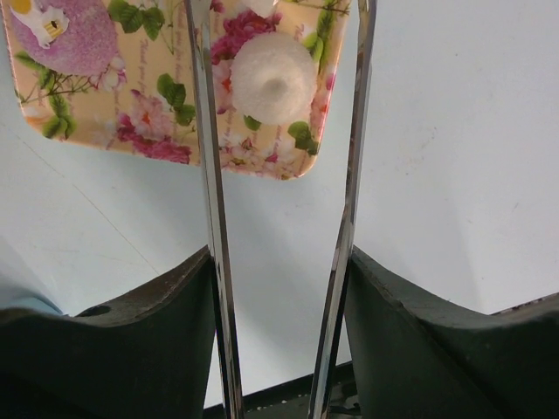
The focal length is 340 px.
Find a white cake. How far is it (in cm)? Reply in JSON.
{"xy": [272, 77], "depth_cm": 20.3}
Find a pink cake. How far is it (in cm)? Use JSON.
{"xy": [65, 34], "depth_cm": 19.7}
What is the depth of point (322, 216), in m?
0.277
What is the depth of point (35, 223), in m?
0.298
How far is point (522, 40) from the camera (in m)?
0.213
